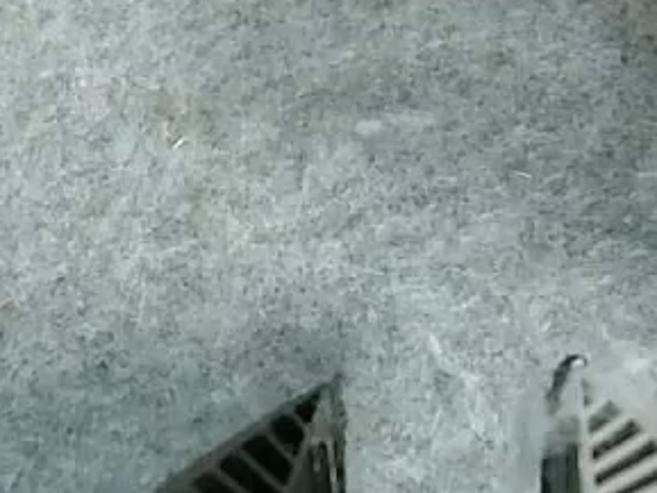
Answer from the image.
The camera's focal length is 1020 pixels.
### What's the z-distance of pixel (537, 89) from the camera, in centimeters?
around 19.0 cm

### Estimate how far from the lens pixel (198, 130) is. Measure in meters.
around 0.199 m

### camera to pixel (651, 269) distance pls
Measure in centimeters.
around 17.6 cm

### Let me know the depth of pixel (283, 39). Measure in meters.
around 0.202 m

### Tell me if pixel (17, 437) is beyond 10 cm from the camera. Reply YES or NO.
YES

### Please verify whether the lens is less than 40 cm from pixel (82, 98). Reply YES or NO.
YES

